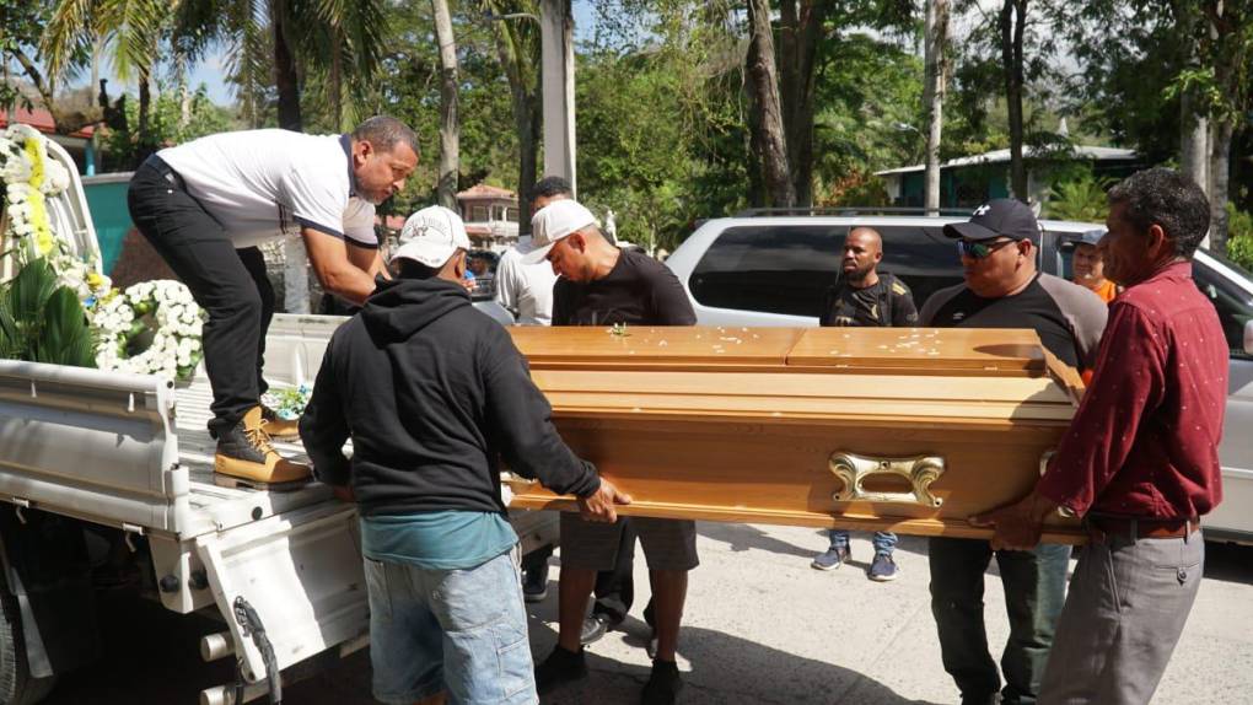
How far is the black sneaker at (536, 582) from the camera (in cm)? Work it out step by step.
Edge pixels: (535, 569), (535, 602)
True size parallel to the image plane: about 15.2 cm
Size in pixels = 602 - 569 = 33 px
Focal length: about 1050 px
Depth = focal length * true size / size in pixels = 1050 * 15.2 / 33 = 483.6 cm
